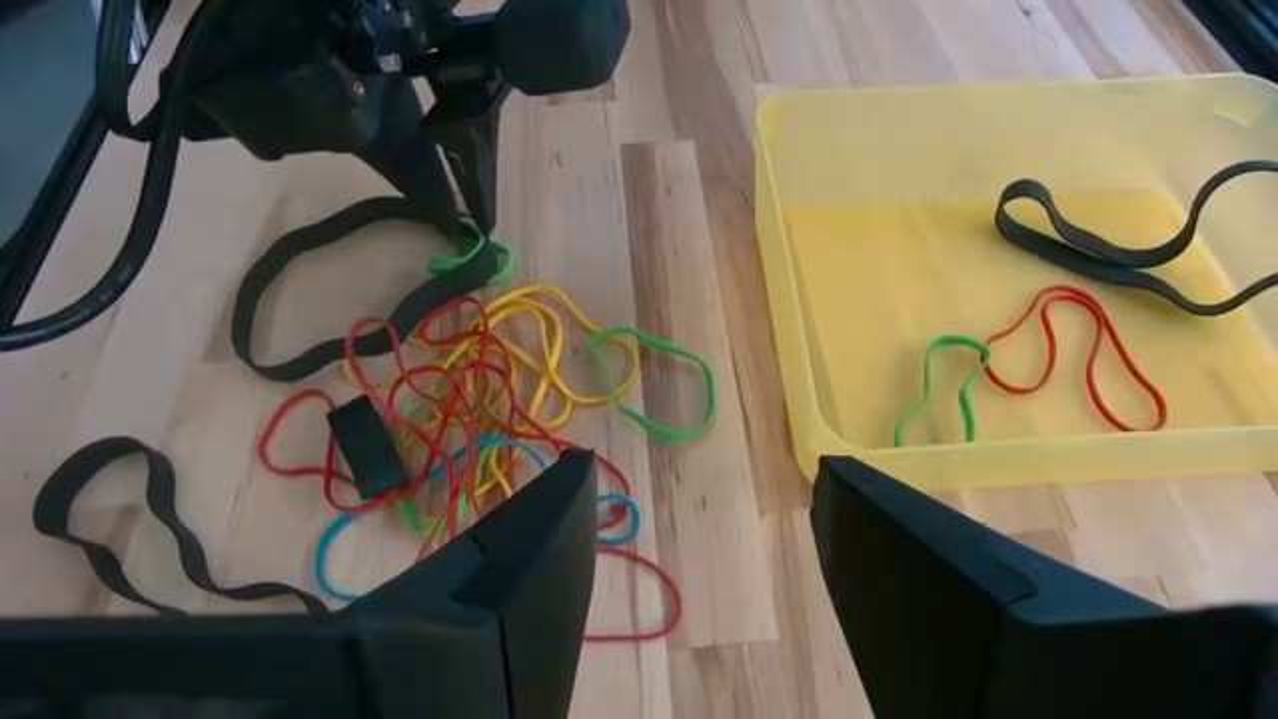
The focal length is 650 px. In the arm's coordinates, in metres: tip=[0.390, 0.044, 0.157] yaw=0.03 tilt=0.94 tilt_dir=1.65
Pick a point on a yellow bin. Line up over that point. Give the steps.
Yellow bin: at (889, 162)
Spot straight below the gripper: (701, 642)
Error right in the image ≈ 0.106 m
Error up in the image ≈ 0.228 m
Image right, in the arm's axes = (cos(yaw), sin(yaw)) = (cos(0.03), sin(0.03)) = (1.000, 0.030)
Image up, in the arm's axes = (-sin(yaw), cos(yaw)) = (-0.030, 1.000)
Move = error right × image right + error up × image up = 0.106 × (1.000, 0.030) + 0.228 × (-0.030, 1.000) = (0.099, 0.231) m
Goal = tip + move = (0.390, 0.044) + (0.099, 0.231) = (0.489, 0.275) m
Length of the move = √(0.099² + 0.231²) = 0.251 m
Lined up before moving (within 0.02 m)? 0.251 ≥ 0.02, so no
